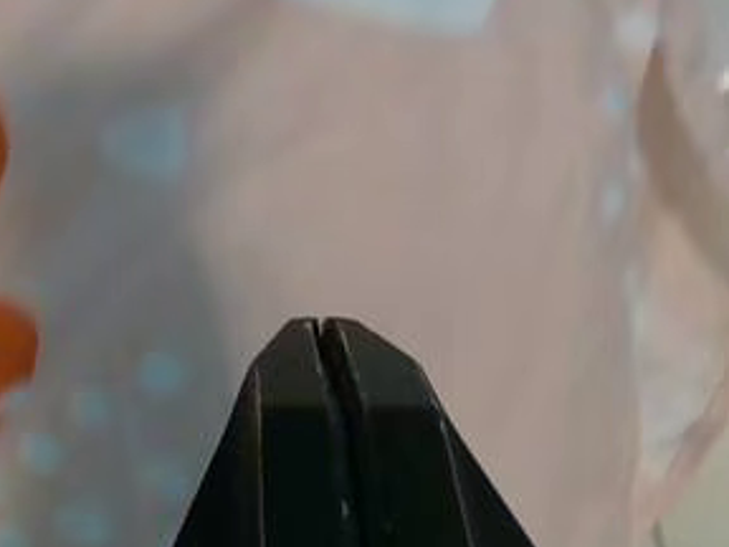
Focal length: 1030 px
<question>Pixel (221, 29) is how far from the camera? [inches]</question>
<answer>Approximately 12.2 inches.</answer>
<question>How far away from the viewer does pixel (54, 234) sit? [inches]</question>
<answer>I'd estimate 11.6 inches.</answer>
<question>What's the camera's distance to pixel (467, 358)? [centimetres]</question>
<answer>31.7 centimetres, roughly.</answer>
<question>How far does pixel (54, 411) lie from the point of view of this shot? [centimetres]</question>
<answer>Roughly 29.6 centimetres.</answer>
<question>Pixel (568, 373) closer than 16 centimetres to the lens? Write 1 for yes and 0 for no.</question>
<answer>0</answer>
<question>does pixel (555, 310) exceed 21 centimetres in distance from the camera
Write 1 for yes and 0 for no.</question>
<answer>1</answer>
